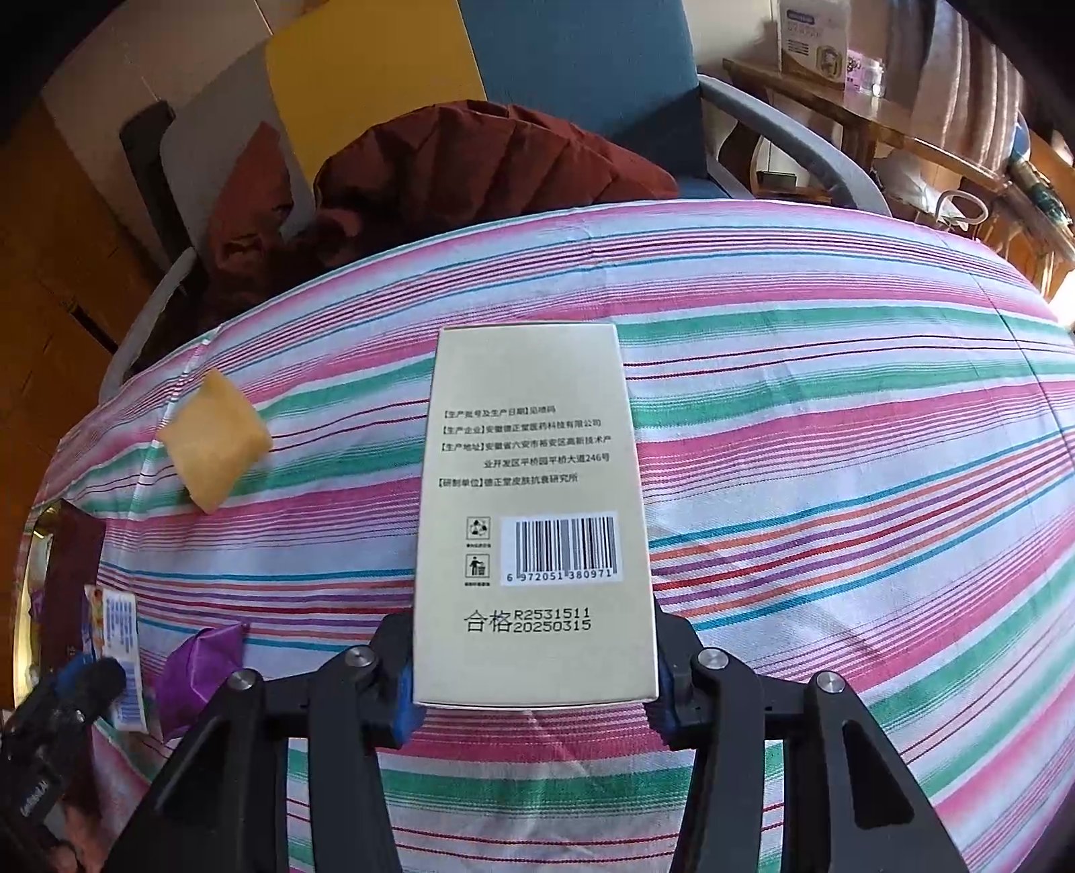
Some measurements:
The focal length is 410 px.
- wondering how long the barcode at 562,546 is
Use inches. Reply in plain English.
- Best guess, 1.0 in.
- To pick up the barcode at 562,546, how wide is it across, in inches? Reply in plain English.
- I'd say 0.6 in.
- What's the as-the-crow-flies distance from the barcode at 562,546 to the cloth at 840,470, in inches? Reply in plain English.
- Roughly 4.7 in in a straight line.
